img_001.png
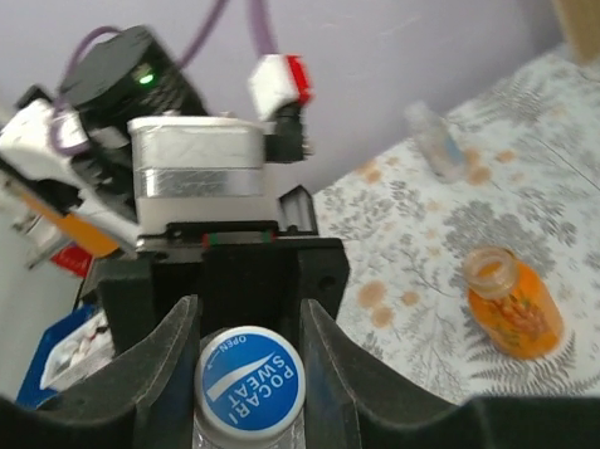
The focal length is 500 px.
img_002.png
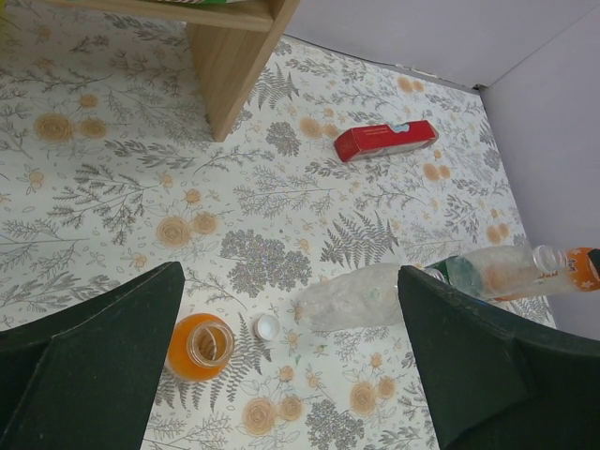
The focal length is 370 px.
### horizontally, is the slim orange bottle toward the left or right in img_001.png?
right

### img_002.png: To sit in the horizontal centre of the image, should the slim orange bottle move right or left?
right

